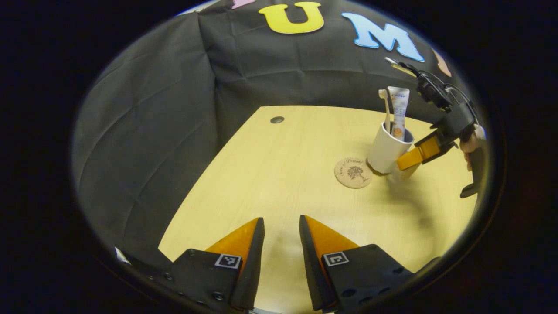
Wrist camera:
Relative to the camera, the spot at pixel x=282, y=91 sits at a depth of 68.5 centimeters.
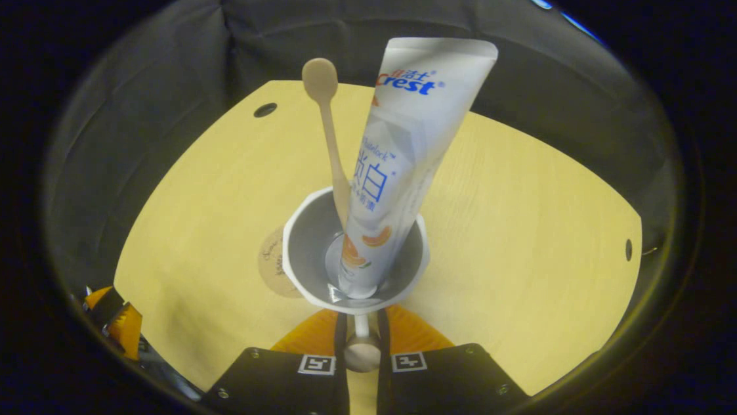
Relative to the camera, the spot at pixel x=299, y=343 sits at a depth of 7.7 centimeters.
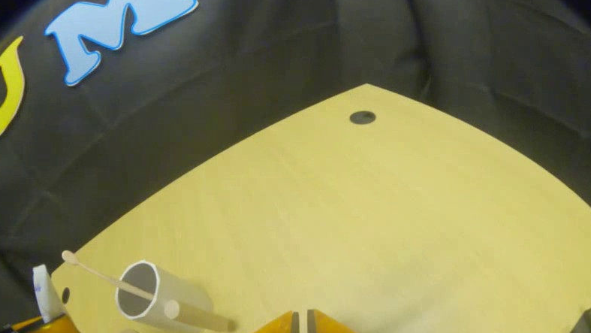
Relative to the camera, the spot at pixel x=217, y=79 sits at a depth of 49.0 centimeters.
